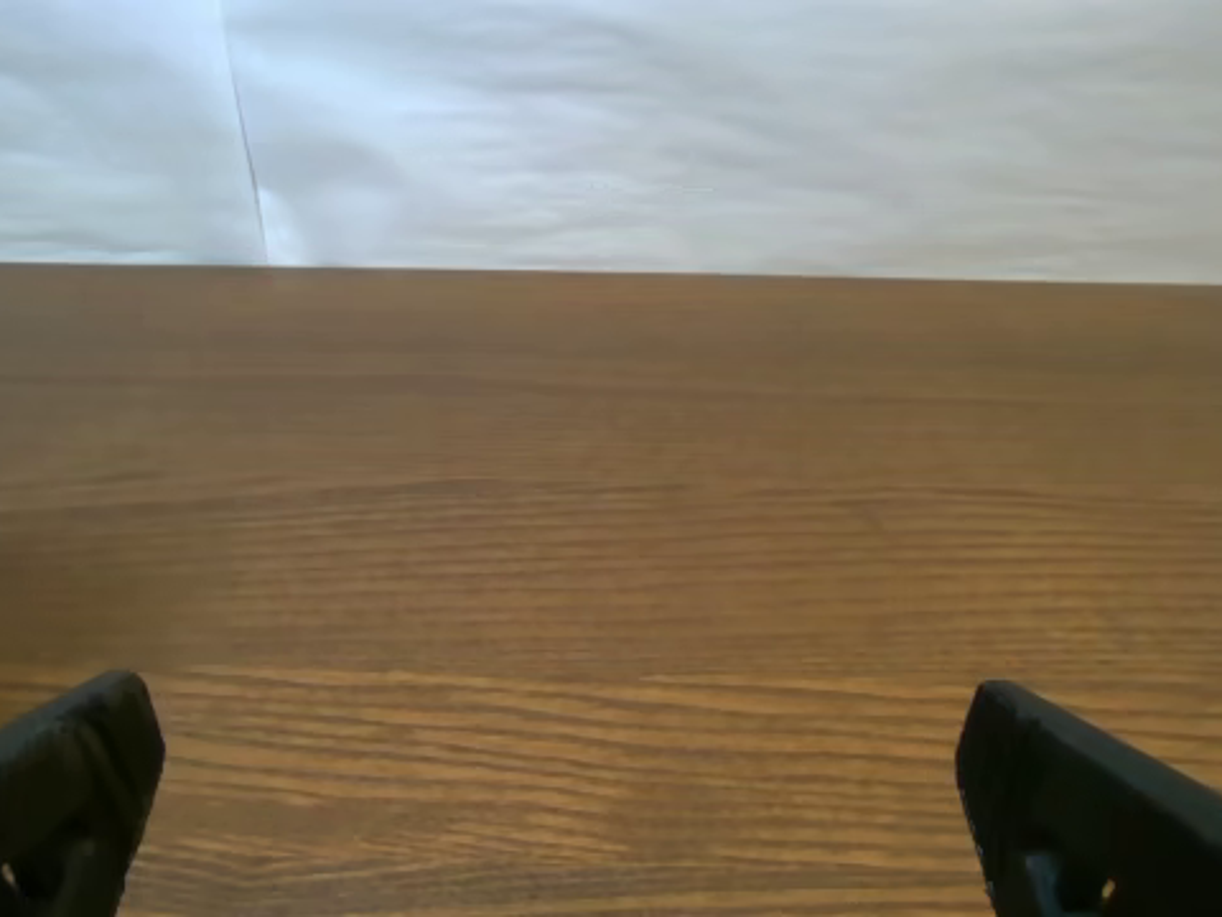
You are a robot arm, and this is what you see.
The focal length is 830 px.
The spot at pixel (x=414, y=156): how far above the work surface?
8.1 centimeters
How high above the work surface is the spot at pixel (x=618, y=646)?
0.0 centimeters
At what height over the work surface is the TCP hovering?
16.9 centimeters
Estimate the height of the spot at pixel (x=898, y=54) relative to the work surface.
15.0 centimeters
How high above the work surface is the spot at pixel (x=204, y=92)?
12.0 centimeters
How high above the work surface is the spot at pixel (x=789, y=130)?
10.2 centimeters
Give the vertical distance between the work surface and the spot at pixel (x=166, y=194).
5.2 centimeters
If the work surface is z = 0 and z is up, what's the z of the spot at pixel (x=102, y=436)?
0.0 centimeters
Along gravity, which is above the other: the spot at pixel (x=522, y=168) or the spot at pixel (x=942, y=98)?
the spot at pixel (x=942, y=98)
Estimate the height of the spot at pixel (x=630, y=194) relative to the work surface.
5.7 centimeters
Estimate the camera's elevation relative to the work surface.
25.1 centimeters
